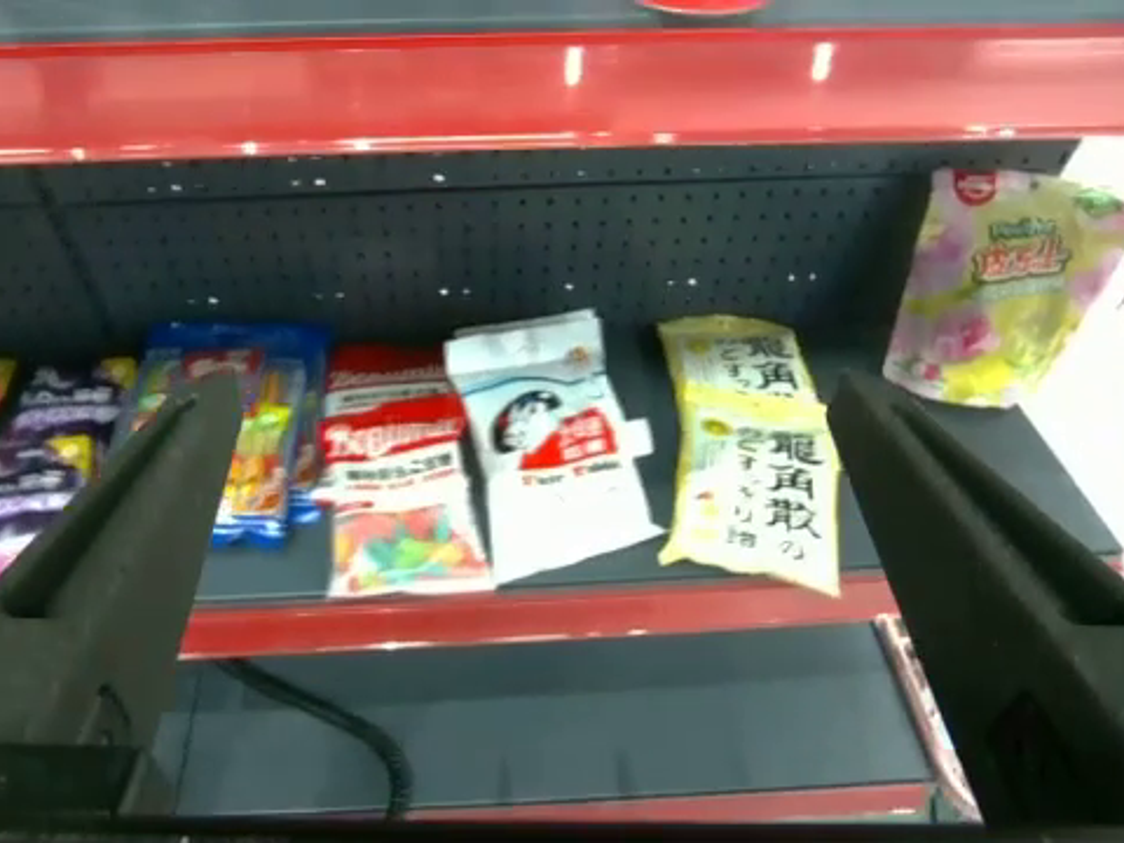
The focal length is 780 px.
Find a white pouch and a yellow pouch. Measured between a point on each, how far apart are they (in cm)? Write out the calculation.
White pouch: pixel (535, 434), depth ≈ 64.2 cm
Yellow pouch: pixel (757, 446), depth ≈ 66.0 cm
Gap across the image ≈ 19.1 cm
Depth gap = 66.0 - 64.2 = 1.8 cm
Distance = sqrt(gap across the image^2 + depth gap^2) = sqrt(19.1^2 + 1.8^2) = 19.2 cm
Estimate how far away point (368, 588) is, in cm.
58.8
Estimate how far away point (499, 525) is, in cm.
61.2
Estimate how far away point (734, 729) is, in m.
0.92
